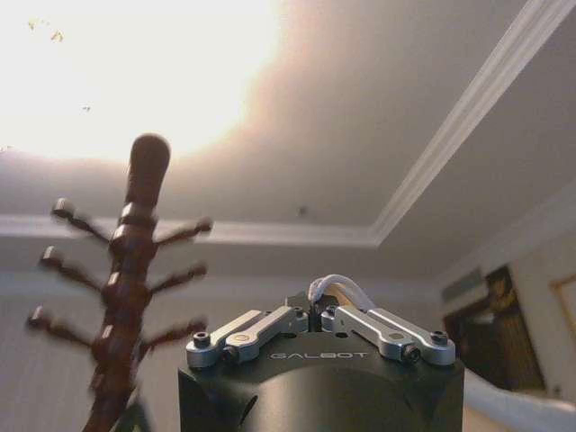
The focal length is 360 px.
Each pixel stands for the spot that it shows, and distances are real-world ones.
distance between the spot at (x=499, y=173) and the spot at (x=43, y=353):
3.89m
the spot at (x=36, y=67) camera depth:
1.34m
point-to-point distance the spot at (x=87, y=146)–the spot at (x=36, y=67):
0.70m
